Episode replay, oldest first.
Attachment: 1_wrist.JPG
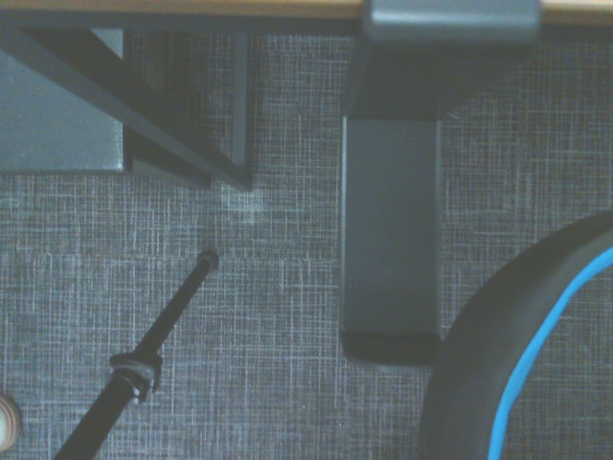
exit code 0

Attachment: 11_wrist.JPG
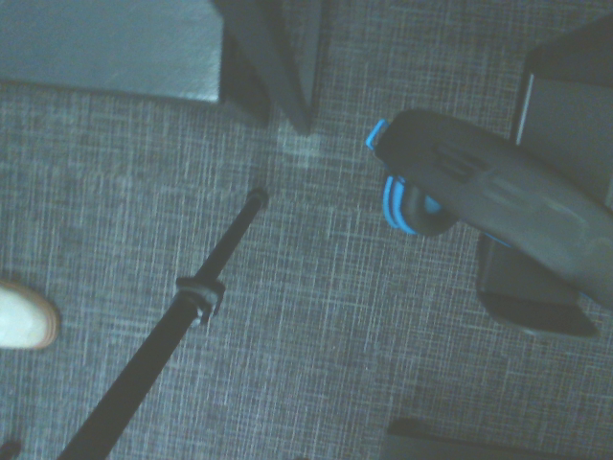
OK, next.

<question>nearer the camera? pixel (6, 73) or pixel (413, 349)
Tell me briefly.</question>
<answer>That would be pixel (6, 73).</answer>
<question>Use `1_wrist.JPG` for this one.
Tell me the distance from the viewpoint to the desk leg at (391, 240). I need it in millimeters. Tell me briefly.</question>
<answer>About 230 millimeters.</answer>
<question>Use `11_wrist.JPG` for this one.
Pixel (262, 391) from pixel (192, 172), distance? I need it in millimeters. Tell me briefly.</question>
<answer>I'd say 366 millimeters.</answer>
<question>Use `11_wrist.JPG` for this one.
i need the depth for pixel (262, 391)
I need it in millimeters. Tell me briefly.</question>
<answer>Pixel (262, 391) sits about 938 millimeters away.</answer>
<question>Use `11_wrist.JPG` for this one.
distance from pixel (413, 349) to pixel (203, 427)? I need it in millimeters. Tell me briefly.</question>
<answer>Straight line: 363 millimeters.</answer>
